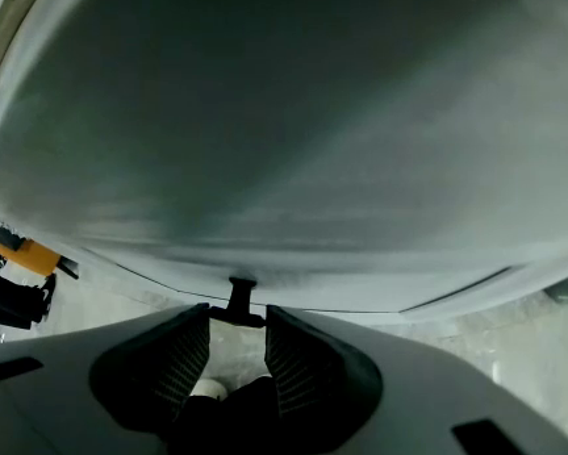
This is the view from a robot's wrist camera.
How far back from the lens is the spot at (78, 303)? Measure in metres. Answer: 0.673 m
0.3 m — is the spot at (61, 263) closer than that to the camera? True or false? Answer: false
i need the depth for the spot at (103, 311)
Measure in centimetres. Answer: 64.4 cm
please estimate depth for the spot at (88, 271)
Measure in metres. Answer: 0.747 m
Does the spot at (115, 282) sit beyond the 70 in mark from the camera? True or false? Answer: false
